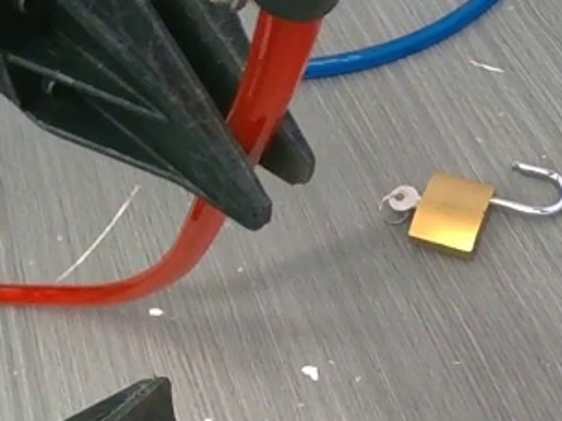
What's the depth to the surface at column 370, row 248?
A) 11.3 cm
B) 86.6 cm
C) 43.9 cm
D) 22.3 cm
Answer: C
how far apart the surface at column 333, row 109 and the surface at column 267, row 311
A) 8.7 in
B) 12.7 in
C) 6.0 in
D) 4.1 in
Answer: C
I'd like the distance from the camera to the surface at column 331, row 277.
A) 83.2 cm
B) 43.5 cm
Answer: B
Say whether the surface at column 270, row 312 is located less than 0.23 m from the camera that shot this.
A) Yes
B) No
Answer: B
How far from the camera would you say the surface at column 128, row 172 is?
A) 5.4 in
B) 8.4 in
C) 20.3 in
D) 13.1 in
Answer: C
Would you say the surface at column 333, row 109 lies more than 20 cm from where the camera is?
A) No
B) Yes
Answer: B
